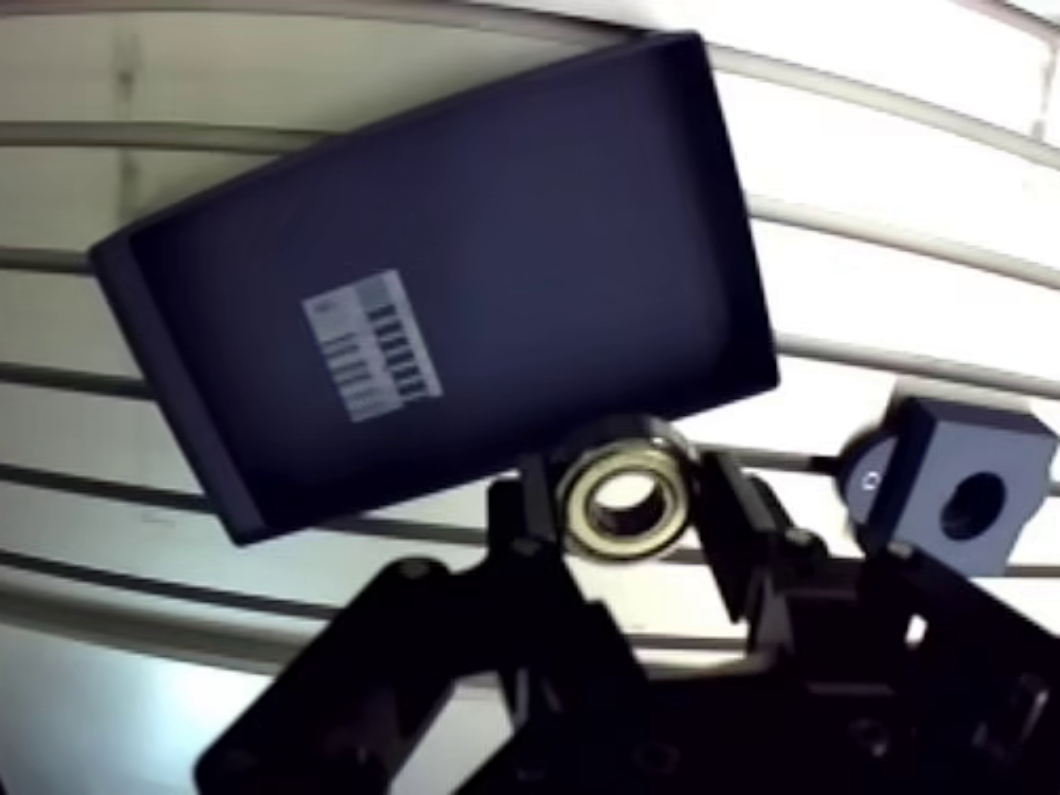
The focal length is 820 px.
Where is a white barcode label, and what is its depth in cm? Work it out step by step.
Position in the image: (358, 316)
Opposite edges: (348, 283), (395, 408)
Span in pixels = √((395 - 348)² + (408 - 283)²) = 134 px
Physical span ≈ 4.9 cm
Depth = focal length × physical span / span in pixels = 820 × 4.9 / 134 = 30.0 cm
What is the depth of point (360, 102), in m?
0.255
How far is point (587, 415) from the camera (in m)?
0.299
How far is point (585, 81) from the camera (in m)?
0.250
